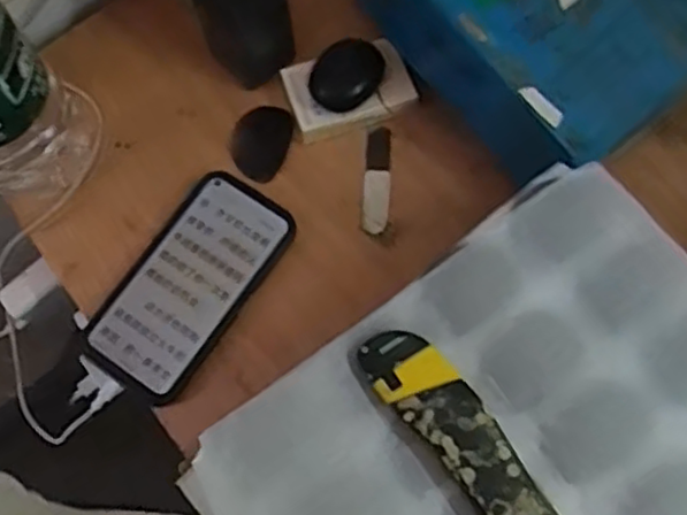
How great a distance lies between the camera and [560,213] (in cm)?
45.0

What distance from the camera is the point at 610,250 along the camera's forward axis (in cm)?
44.4

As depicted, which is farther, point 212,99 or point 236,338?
point 212,99

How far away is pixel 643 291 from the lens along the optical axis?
1.441ft

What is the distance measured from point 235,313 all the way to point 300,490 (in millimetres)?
176

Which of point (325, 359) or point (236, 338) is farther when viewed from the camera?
point (236, 338)

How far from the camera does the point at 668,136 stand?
0.58 meters

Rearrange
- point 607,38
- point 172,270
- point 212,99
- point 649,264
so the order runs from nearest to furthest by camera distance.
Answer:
point 649,264, point 607,38, point 172,270, point 212,99

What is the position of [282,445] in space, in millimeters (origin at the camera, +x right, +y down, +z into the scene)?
(-32, 98, 404)

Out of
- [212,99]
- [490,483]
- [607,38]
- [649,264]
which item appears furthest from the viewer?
[212,99]

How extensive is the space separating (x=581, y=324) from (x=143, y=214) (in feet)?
1.09

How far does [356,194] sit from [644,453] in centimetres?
26.7

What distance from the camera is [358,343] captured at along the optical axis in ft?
1.39

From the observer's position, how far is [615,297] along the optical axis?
438mm

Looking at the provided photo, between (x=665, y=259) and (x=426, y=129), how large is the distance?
216mm

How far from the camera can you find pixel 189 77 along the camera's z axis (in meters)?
0.61

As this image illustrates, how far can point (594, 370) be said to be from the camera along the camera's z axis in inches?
16.87

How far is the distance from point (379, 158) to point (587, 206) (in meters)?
0.18

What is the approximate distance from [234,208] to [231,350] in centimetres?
10.3

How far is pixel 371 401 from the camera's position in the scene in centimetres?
42.0

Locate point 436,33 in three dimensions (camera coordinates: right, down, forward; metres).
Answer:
(0.062, -0.148, 0.518)

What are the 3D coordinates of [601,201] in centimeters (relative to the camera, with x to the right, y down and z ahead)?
(14.7, -3.2, 45.1)

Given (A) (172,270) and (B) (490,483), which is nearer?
(B) (490,483)
